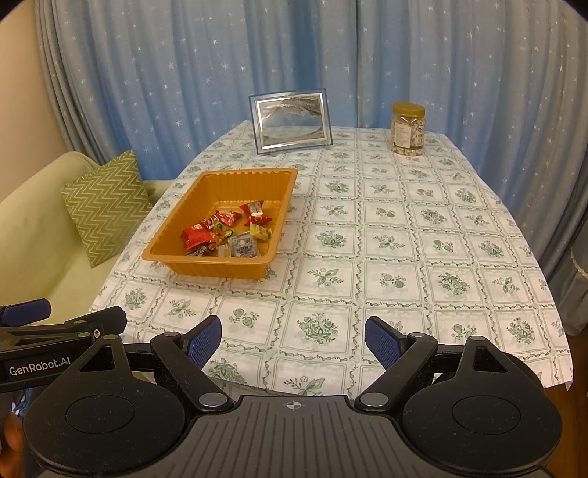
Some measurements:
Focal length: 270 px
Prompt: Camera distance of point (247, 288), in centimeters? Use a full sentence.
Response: Point (247, 288) lies at roughly 40.6 cm from the camera.

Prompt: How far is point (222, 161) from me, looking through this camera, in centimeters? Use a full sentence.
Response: The depth at point (222, 161) is 74.3 cm.

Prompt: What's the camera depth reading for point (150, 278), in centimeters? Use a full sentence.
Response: Measured from the camera, point (150, 278) is 43.8 cm away.

